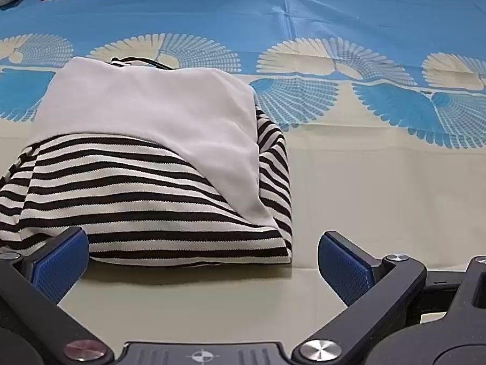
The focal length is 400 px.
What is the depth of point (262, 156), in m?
0.400
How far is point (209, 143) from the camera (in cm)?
38.0
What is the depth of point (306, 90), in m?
0.579
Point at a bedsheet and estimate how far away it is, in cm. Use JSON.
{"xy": [443, 139], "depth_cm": 47.6}
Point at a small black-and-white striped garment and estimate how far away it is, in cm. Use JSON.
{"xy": [143, 205], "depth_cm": 31.8}
